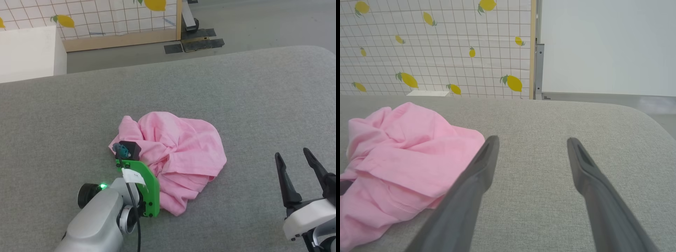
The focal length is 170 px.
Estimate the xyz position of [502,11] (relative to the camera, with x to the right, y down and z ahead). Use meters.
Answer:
(-0.019, -0.492, 0.742)

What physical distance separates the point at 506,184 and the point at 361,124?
0.195m

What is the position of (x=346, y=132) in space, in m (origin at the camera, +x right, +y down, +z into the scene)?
(-0.304, 0.012, 0.352)

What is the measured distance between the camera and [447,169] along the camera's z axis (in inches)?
8.27

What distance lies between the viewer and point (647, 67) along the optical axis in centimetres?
88.6

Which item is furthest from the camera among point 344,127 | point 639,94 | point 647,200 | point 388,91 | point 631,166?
point 388,91

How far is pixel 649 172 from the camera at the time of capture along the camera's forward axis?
0.234 m

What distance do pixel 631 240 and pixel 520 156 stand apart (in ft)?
0.734

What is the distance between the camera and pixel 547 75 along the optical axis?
1.014 m

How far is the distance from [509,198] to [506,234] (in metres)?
0.040

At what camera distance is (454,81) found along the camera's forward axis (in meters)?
0.974

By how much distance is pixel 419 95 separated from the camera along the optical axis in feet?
3.325

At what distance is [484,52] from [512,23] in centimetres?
18.6

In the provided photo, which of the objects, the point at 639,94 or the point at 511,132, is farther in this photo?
the point at 639,94

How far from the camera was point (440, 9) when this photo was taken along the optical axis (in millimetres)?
781

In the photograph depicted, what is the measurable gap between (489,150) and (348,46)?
1.252 meters

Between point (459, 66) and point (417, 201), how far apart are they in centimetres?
83.7

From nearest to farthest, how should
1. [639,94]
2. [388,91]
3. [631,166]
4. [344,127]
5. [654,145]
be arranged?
1. [631,166]
2. [654,145]
3. [344,127]
4. [639,94]
5. [388,91]

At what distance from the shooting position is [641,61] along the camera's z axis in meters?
0.873

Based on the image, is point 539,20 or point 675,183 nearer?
point 675,183

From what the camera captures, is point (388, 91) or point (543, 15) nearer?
point (543, 15)

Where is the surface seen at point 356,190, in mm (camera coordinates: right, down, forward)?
(-150, 64, 184)

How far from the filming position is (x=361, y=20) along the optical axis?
0.861m
